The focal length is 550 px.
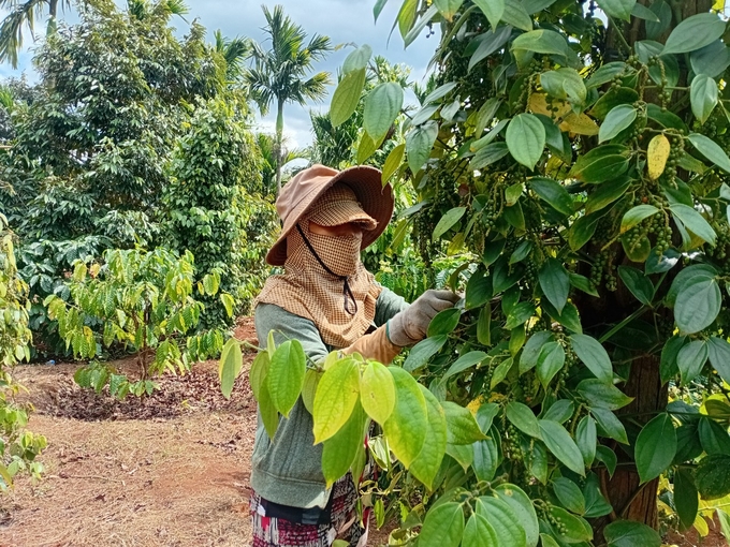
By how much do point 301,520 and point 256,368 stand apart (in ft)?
2.61

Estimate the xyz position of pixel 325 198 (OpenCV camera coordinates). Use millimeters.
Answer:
(-90, -172, 1259)

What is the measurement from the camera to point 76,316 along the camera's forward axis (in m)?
3.61

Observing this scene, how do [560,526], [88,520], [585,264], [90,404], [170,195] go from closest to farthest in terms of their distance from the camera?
1. [560,526]
2. [585,264]
3. [88,520]
4. [90,404]
5. [170,195]

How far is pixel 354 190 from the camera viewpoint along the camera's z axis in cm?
136

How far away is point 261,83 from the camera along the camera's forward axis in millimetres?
12484

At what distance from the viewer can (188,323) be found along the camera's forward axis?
387cm

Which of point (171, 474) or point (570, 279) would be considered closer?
point (570, 279)

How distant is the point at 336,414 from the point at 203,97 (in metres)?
8.29

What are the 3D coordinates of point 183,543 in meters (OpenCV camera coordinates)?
(-0.79, 1.17, 2.37)

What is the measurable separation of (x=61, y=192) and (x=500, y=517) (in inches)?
278

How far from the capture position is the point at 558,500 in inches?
23.5

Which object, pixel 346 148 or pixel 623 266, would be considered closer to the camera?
pixel 623 266

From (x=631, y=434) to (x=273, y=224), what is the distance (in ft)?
25.3

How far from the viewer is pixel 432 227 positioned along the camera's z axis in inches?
30.0

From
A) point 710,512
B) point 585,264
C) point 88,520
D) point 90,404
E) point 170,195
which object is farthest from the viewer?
point 170,195

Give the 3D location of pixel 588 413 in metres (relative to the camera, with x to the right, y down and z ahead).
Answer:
(0.24, 0.15, 0.59)

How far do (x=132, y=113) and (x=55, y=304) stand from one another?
4267mm

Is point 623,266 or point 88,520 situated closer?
point 623,266

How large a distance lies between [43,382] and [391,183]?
4793mm

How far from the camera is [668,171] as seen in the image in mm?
517

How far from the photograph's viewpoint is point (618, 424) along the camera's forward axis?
58cm

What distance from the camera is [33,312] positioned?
228 inches
